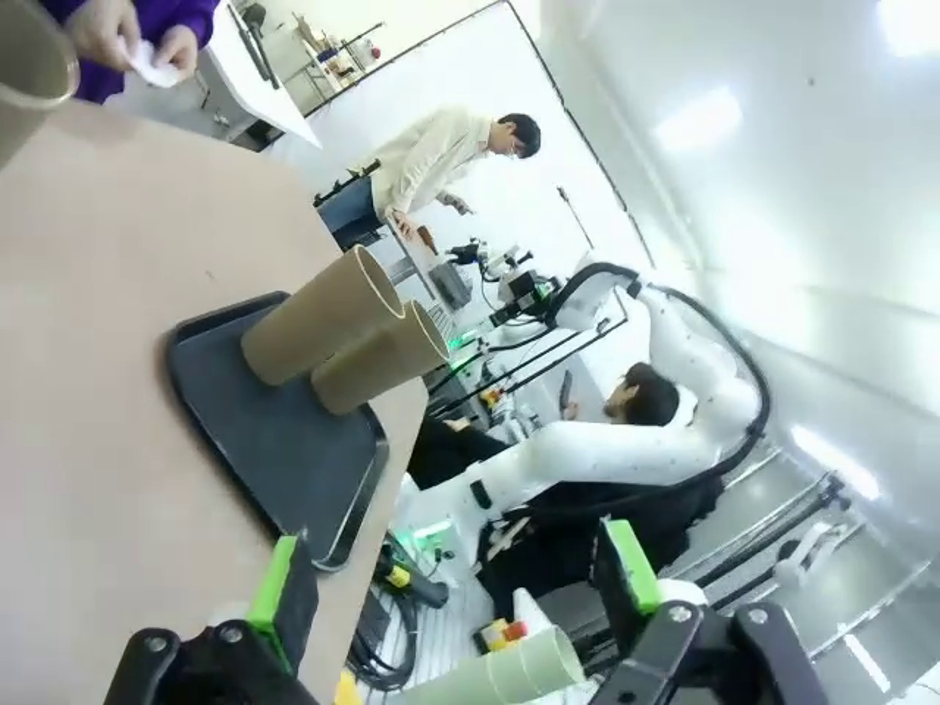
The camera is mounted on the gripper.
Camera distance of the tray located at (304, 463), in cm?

Roughly 51.6cm

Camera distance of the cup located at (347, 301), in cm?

Roughly 48.1cm

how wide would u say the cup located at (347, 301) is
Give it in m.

Roughly 0.071m

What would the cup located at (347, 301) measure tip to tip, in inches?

Roughly 6.7in

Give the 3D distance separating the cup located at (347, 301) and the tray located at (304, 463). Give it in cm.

Roughly 17.1cm

